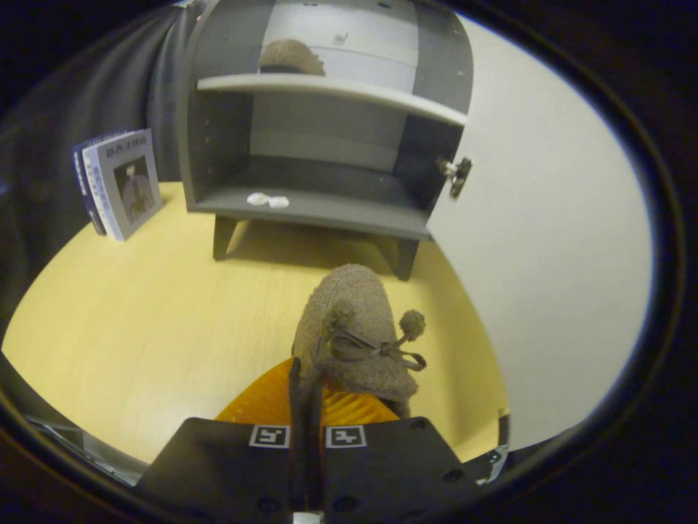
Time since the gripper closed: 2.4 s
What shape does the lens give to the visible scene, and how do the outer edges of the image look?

The scene is curved and rounded by a wide-angle lens, with dark black edges around it.

Under 40 cm from the camera, the shoe cabinet @ (319, 207)?

Yep.

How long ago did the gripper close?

2.4 seconds ago

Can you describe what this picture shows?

A gripper holds a fuzzy brown slipper with a bow and pom-poms over a wooden table, in front of a small grey cabinet with another slipper on its upper shelf and books standing to the left.

need distance the surface at (262, 389) to the shoe cabinet @ (319, 207)
Use a full sentence.

Taking depth into account, the surface at (262, 389) and the shoe cabinet @ (319, 207) are 26.6 cm apart.

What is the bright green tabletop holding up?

The tabletop is not green but a pale yellow wood colour, and it holds up a small cabinet and some books.

